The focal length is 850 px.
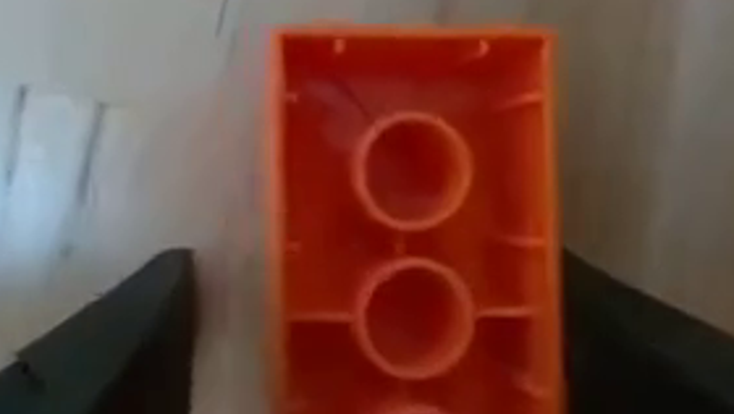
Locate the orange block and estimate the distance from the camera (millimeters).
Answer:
(415, 310), 92 millimeters

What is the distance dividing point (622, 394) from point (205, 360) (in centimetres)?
5.3

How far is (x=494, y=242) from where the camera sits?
3.71 inches

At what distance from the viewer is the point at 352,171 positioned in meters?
0.090

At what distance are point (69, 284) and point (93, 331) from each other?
3.1 cm

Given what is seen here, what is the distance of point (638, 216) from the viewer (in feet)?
0.405

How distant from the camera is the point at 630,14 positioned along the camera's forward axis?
123 mm

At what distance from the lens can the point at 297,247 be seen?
0.295 feet

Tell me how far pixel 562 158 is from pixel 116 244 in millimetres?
62

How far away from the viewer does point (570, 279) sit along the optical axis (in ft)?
0.323

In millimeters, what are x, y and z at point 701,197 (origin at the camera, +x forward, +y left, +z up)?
(125, -47, 2)

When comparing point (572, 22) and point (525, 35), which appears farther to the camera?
point (572, 22)

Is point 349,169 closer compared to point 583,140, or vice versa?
point 349,169

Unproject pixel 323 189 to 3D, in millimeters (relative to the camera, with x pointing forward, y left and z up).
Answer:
(90, 5, 2)

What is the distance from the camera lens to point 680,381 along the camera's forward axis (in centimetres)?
7.5

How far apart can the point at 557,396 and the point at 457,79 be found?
35 millimetres

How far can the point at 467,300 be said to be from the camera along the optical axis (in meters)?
0.090
